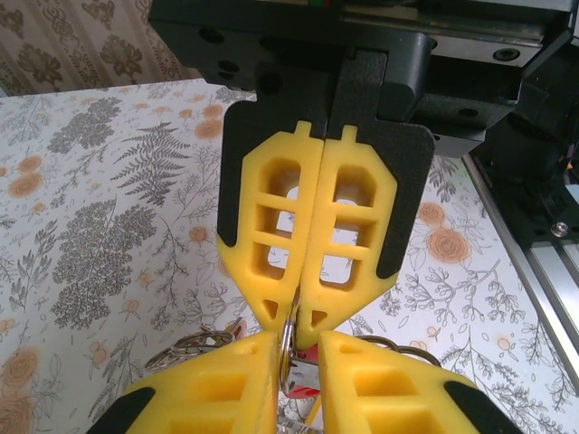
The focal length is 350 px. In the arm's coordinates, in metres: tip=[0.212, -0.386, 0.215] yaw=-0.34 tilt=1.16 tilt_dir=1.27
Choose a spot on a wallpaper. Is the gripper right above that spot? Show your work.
Wallpaper: pixel (113, 271)
Spot straight below the gripper: (304, 366)
Offset right in the image ≈ -0.200 m
Offset up in the image ≈ 0.151 m
Image right, in the arm's axes = (cos(yaw), sin(yaw)) = (cos(-0.34), sin(-0.34)) = (0.943, -0.333)
Image up, in the arm's axes = (-sin(yaw), cos(yaw)) = (0.333, 0.943)
Move = offset right * image right + offset up * image up = -0.200 * (0.943, -0.333) + 0.151 * (0.333, 0.943) = (-0.138, 0.209) m
New position = tip + move = (0.212, -0.386) + (-0.138, 0.209) = (0.074, -0.177) m
Length of the move = sqrt((-0.138)^2 + 0.209^2) = 0.250 m
Lined up (within 0.02 m)? 0.250 >= 0.02, so no
